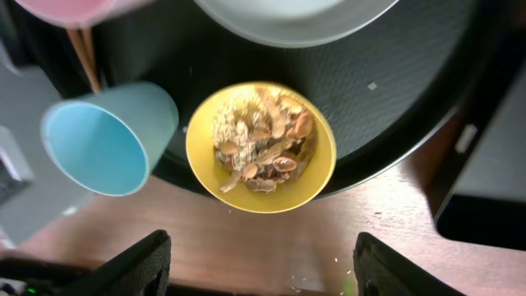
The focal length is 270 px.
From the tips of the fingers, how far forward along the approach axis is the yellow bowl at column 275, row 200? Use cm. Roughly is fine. roughly 13 cm
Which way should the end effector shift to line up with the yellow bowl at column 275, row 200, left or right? right
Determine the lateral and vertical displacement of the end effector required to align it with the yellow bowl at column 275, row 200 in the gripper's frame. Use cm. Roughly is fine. right 1 cm, down 7 cm
